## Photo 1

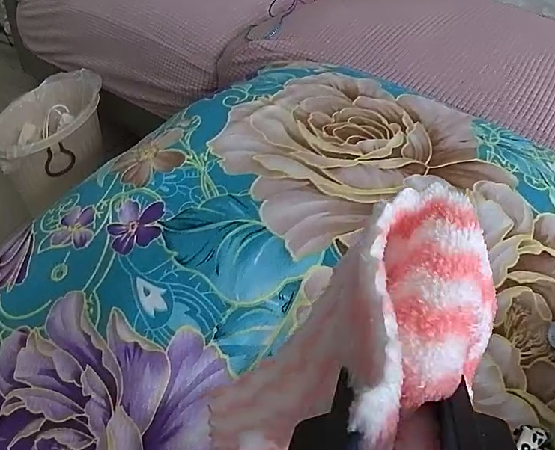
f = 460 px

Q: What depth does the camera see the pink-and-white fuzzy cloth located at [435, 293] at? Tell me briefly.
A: Depth: 4 inches.
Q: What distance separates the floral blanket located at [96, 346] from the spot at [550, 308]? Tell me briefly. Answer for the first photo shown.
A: Roughly 11 inches in a straight line.
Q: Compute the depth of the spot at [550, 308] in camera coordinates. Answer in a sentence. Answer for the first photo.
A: The spot at [550, 308] sits about 10 inches away.
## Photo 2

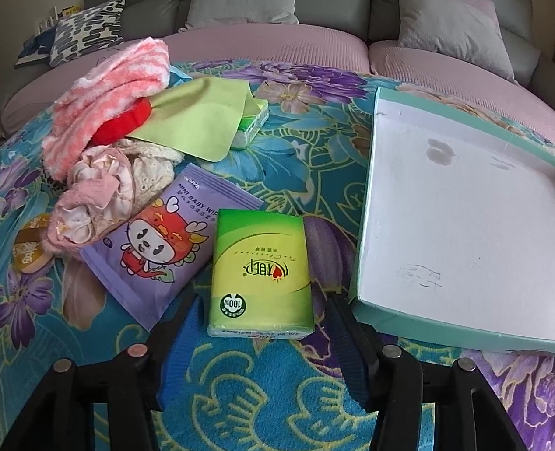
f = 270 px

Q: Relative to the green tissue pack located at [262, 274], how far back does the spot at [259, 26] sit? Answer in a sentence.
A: The spot at [259, 26] sits 19 inches further back.
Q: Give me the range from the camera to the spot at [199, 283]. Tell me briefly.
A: 5 inches.
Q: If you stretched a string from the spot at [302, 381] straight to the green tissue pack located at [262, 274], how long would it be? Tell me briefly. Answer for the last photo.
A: About 2 inches apart.
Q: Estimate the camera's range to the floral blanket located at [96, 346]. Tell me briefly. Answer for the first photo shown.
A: 10 inches.
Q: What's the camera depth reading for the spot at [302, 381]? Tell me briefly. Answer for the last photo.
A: Looks like 4 inches.
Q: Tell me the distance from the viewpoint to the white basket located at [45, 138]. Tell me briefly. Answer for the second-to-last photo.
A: Estimated at 29 inches.
